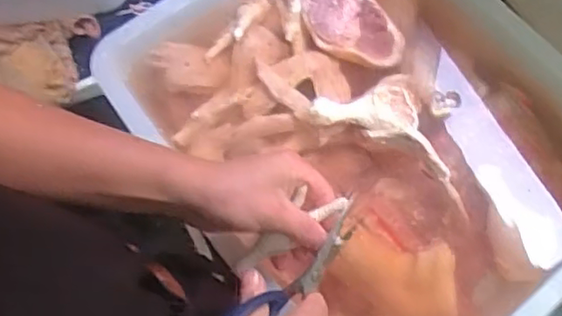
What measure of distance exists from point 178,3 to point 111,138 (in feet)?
0.790

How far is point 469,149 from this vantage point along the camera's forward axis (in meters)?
0.612

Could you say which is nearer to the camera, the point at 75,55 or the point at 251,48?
the point at 251,48

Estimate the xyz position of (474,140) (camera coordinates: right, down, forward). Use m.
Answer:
(0.205, -0.019, 0.618)

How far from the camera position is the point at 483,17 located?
0.666m

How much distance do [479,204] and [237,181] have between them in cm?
27.2

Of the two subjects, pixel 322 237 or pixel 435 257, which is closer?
pixel 322 237

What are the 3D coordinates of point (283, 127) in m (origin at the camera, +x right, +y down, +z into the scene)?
(0.005, -0.032, 0.655)

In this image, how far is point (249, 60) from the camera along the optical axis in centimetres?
69.0

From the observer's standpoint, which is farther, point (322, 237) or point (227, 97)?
point (227, 97)

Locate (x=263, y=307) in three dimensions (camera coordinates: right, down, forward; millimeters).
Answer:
(-10, 111, 465)

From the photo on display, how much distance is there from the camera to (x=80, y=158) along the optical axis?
0.463 metres

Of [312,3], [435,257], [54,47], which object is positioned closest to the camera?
[435,257]

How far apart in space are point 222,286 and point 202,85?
9.33 inches

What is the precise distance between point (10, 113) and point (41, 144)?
1.08 inches

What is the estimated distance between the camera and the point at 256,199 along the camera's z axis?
485 mm

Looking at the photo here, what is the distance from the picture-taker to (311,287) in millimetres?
502

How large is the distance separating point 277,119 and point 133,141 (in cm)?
21.2

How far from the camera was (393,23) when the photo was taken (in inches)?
26.74

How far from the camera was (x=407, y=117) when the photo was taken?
2.046 ft

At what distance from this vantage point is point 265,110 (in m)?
0.662

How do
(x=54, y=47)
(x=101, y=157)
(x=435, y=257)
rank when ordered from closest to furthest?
1. (x=101, y=157)
2. (x=435, y=257)
3. (x=54, y=47)

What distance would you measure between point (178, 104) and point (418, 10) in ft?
0.968
